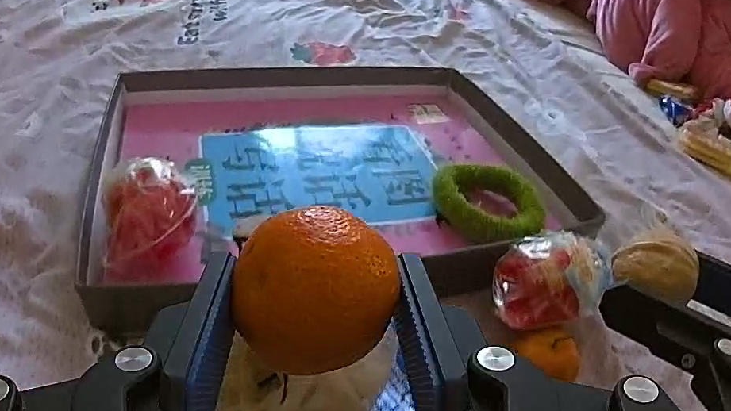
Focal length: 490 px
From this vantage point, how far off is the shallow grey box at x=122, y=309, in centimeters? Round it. 20 centimeters.
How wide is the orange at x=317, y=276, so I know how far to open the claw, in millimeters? 37 millimeters.
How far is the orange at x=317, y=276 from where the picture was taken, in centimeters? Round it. 10 centimeters.
